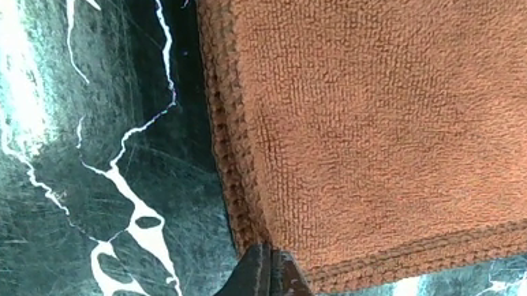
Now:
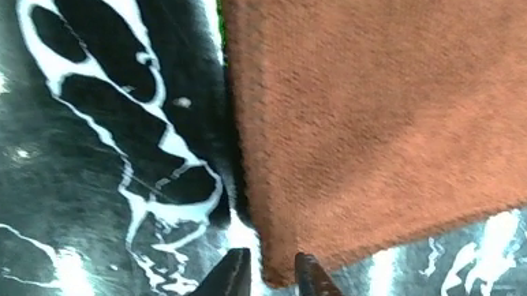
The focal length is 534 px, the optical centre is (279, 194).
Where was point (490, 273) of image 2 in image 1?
out of view
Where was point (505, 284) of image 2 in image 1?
out of view
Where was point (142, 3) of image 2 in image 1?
[171, 250]
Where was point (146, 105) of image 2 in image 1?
out of view
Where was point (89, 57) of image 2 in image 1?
[132, 281]
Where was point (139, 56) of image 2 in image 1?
[167, 279]
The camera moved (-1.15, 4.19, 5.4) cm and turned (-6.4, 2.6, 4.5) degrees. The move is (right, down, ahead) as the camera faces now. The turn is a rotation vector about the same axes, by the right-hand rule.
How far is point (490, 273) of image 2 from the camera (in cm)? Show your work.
Match in image 1: out of view, so can't triangulate
Depth ≈ 21.5 cm
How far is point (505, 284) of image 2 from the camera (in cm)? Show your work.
Match in image 1: out of view, so can't triangulate
Depth ≈ 22.3 cm
